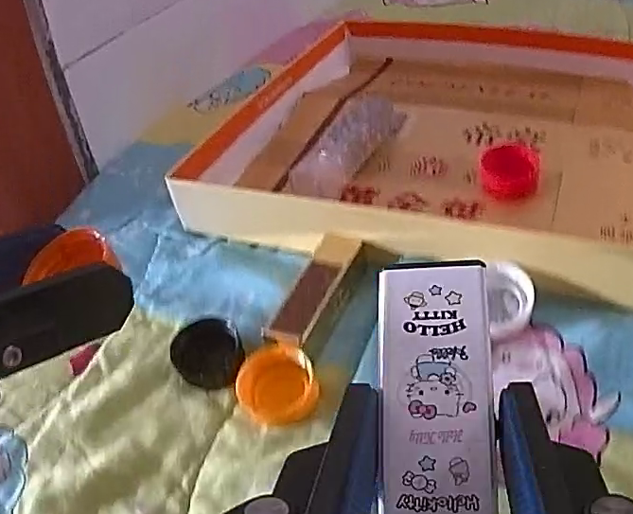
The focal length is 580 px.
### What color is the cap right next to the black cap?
Orange

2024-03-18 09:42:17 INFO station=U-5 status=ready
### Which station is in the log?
U-5

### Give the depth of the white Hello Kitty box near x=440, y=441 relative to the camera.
11.4 cm

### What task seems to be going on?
Picking up small objects

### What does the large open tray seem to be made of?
Cardboard

